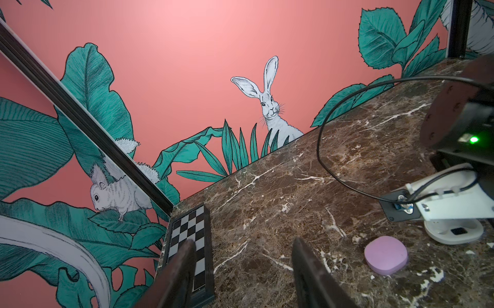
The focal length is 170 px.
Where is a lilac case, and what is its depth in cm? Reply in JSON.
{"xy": [386, 256], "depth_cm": 26.8}
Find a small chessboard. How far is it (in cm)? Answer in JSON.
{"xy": [191, 226], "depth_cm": 50.6}
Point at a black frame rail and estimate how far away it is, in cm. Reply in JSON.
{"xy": [50, 91], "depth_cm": 48.6}
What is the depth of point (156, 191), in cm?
68.7
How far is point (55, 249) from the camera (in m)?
0.353
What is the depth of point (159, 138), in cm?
61.6
